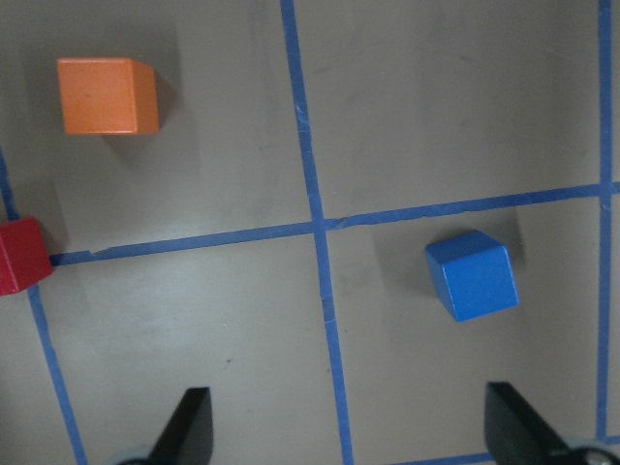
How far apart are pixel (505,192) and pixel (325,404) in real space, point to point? 24.3cm
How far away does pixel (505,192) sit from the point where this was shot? 36.7cm
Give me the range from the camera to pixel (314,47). 34.0cm
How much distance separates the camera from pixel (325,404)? 40.6cm
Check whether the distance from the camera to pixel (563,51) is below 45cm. yes
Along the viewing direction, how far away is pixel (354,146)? 35.6cm
